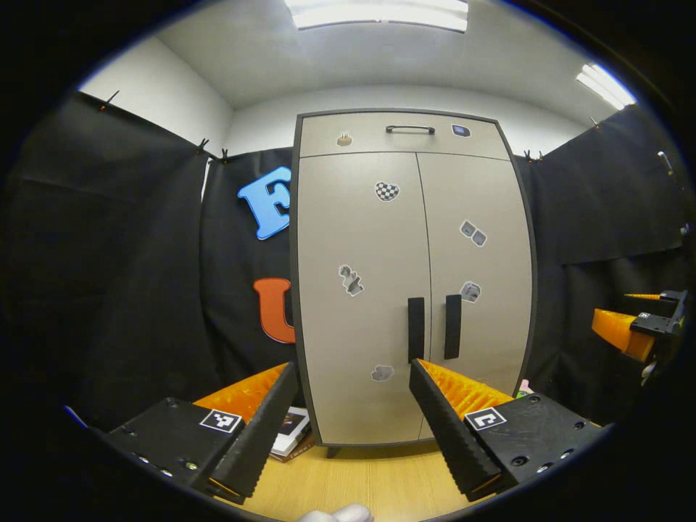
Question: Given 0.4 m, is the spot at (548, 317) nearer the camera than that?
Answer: no

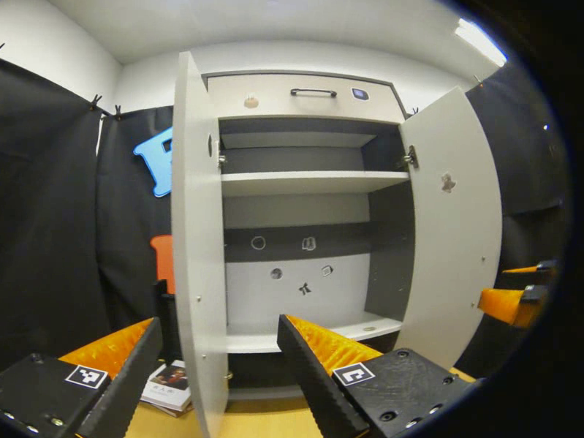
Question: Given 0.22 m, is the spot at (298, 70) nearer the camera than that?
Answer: no

